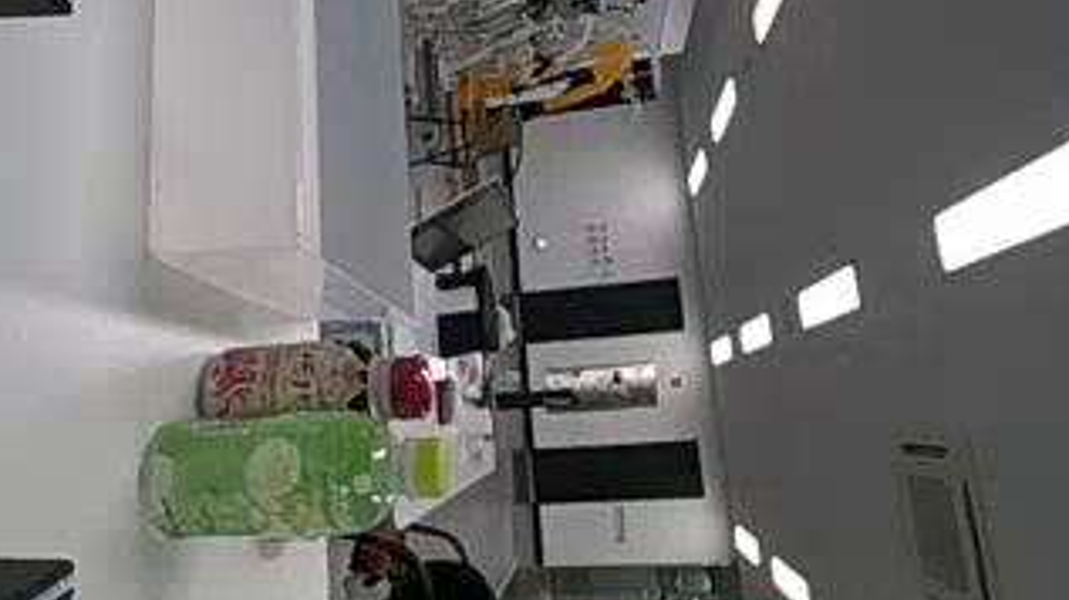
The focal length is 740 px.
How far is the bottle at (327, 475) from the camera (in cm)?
38.1
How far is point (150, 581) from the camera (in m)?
0.38
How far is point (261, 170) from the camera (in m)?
0.39
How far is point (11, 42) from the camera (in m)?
0.32
